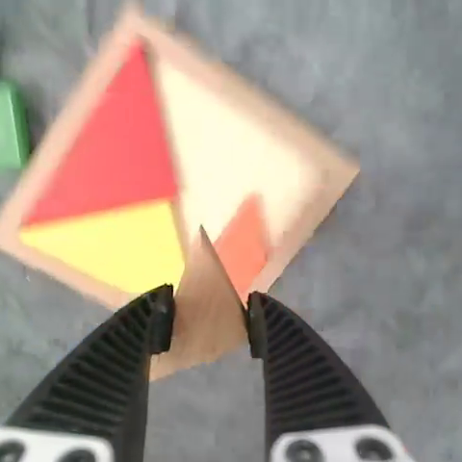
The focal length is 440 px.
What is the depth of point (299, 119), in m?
0.195
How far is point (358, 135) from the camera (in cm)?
20.1
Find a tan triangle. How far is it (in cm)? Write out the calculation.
Pixel: (203, 261)
Edge pixels: (176, 304), (245, 326)
Apparent span = √((245 − 176)² + (326 − 304)²) = 72 px
True span ≈ 2.1 cm
Distance = focal length × true span ÷ apparent span = 440 × 2.1 ÷ 72 = 12.8 cm
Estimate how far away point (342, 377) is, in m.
0.092
